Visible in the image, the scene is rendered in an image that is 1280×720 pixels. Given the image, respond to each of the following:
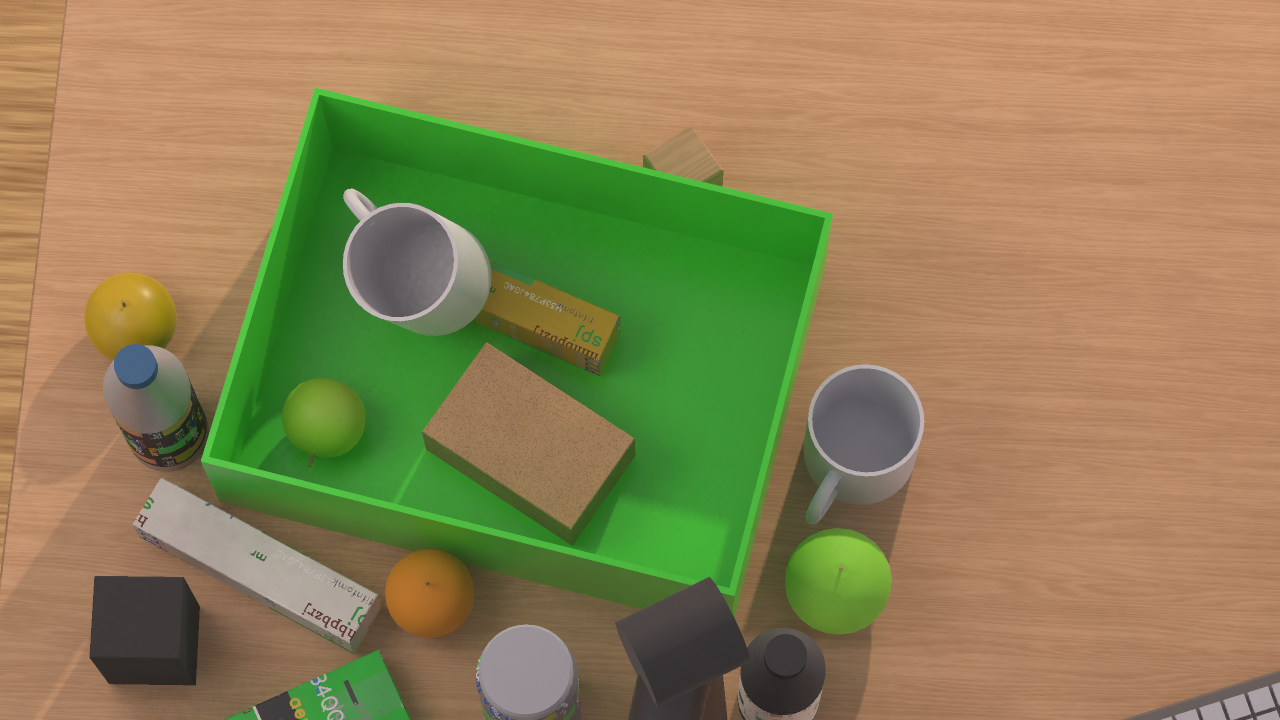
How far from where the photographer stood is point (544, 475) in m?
2.65

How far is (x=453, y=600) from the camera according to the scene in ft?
8.61

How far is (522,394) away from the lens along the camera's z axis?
2670 millimetres

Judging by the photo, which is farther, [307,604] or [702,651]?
[307,604]

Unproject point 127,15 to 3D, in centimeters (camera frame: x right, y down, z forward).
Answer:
(-40.6, -27.3, 281.8)

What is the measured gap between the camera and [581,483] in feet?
8.70

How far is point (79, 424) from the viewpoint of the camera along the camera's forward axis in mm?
2722

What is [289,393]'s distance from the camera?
2.73m

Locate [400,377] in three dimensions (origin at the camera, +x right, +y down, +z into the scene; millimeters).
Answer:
(-184, 13, 2729)

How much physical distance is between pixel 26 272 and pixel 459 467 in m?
0.98

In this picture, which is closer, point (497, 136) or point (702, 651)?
point (702, 651)

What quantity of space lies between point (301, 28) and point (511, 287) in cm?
29.0

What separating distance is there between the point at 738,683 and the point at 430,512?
26.7 cm

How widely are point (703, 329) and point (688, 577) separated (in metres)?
0.20

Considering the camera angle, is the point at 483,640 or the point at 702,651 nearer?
the point at 702,651

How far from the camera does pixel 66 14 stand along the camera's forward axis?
2.82m

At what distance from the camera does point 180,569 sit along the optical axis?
8.823 ft
